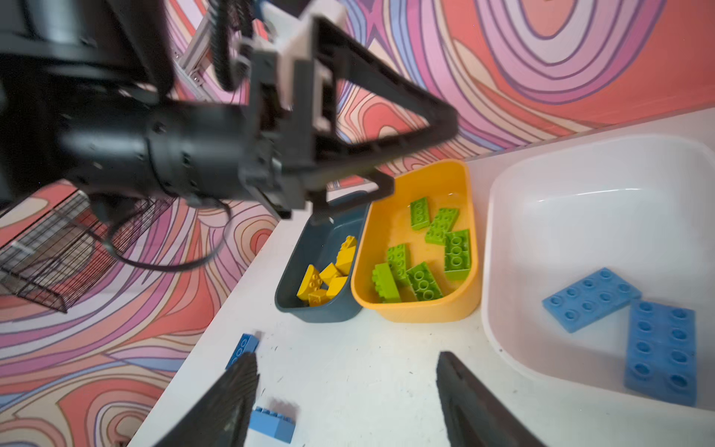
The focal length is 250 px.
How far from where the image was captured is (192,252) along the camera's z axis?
69.4cm

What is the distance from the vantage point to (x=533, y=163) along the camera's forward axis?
0.309m

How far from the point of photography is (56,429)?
50.1cm

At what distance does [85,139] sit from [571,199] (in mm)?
453

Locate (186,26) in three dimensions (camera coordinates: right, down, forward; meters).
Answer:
(-0.377, -0.446, 0.606)

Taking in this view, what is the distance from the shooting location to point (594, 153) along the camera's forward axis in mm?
277

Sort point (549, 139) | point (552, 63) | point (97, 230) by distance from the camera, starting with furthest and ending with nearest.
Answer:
point (97, 230)
point (549, 139)
point (552, 63)

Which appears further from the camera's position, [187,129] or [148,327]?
[148,327]

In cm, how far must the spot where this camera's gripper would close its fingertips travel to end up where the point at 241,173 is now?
8.5

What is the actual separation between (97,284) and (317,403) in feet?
1.854

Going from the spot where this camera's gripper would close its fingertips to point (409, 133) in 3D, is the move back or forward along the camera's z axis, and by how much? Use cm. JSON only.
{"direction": "forward", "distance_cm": 2.2}

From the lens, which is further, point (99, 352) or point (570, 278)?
point (99, 352)

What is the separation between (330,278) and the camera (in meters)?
0.439

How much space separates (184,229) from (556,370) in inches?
30.71

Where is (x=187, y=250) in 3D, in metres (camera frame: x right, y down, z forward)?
(-0.424, 0.070, 0.685)

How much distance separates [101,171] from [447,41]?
468mm

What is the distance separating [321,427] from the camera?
0.315 metres

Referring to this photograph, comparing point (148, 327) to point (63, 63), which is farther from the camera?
point (148, 327)

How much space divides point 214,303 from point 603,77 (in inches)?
36.22

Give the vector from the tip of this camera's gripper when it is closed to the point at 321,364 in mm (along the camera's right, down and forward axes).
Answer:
(-31, 148, 281)

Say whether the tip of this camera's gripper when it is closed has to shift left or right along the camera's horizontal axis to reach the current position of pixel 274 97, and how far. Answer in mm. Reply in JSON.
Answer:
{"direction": "left", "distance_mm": 33}

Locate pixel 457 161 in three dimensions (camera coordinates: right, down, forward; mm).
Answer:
(176, -89, 385)

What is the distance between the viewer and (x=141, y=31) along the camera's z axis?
0.122 metres

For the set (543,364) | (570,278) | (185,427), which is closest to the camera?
(185,427)

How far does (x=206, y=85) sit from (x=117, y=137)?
0.720 metres

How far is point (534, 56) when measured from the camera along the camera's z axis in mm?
363

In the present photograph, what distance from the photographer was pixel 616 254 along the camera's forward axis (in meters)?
0.253
